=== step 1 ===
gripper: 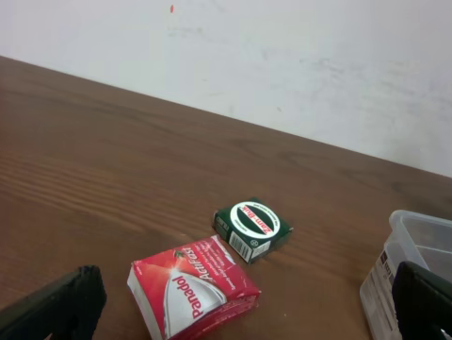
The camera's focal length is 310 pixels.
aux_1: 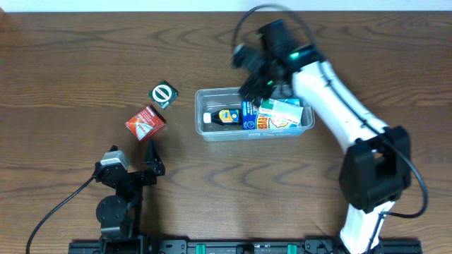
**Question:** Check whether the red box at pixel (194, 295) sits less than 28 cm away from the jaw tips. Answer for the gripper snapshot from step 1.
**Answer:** yes

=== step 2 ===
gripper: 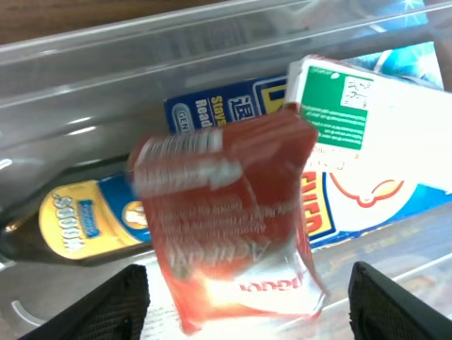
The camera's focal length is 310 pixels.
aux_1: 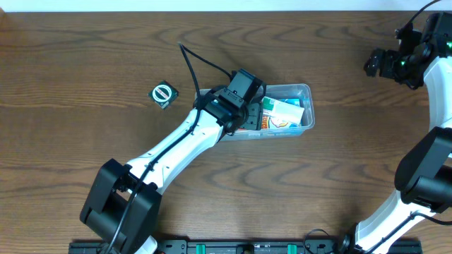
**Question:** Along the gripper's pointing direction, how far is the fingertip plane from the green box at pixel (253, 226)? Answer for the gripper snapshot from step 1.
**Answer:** 19 cm

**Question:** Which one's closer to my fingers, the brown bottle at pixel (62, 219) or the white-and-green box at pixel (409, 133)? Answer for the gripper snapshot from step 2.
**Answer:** the brown bottle

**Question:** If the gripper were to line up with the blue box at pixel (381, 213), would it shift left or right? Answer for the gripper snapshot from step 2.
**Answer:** right

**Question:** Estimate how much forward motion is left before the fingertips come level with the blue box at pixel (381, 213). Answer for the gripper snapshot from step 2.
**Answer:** 7 cm

